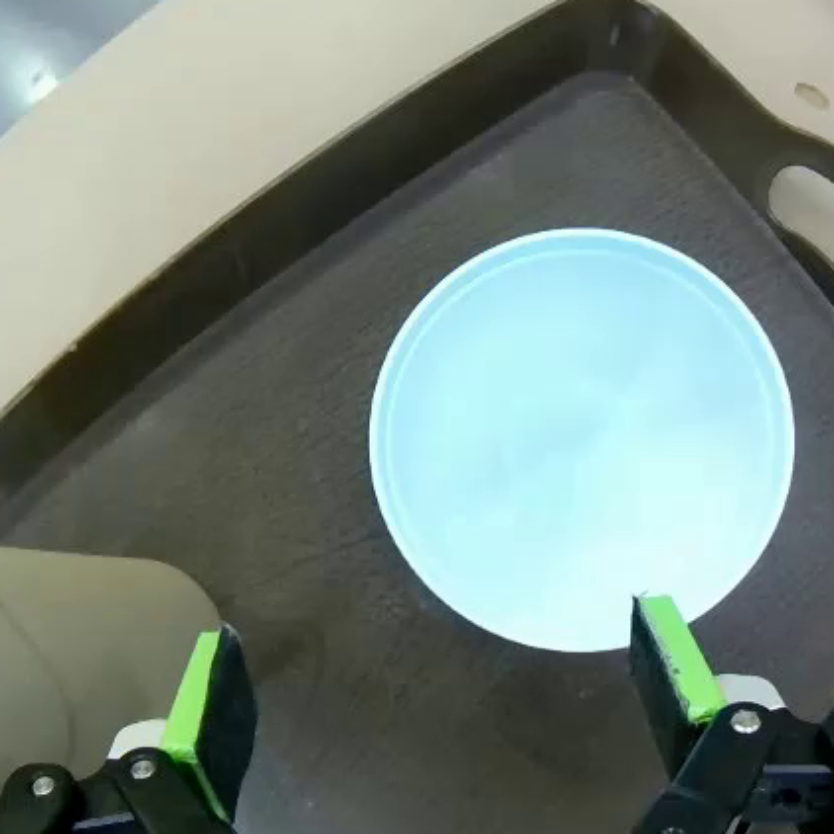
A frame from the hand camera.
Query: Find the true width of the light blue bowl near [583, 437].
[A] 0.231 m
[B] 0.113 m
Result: [B]
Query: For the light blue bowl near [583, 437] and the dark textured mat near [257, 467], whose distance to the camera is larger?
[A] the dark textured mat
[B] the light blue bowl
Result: [A]
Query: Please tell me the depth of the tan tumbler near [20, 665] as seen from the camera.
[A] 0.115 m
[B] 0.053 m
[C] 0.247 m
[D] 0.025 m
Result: [A]
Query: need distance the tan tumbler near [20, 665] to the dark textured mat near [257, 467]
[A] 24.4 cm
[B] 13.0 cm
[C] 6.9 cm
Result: [B]
